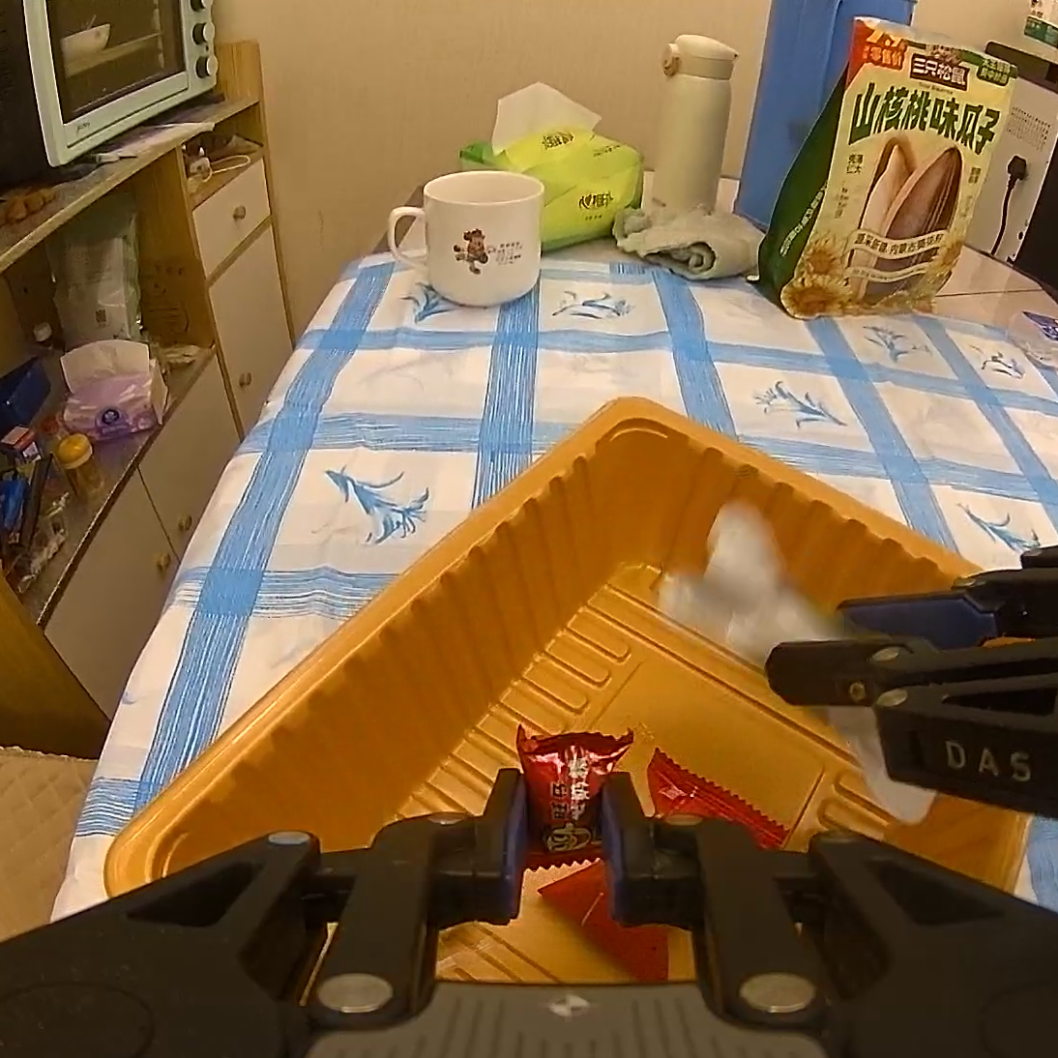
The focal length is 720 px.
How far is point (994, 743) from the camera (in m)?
0.114
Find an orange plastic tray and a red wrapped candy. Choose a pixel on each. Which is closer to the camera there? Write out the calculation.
Orange plastic tray: pixel (431, 666), depth ≈ 23.7 cm
Red wrapped candy: pixel (572, 778), depth ≈ 14.2 cm
Compare the depths: 14.2 < 23.7
Answer: red wrapped candy
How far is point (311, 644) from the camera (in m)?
0.286
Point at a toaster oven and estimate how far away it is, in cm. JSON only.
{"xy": [103, 75], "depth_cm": 60.8}
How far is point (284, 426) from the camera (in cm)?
37.6
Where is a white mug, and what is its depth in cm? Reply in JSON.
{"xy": [480, 236], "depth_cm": 42.2}
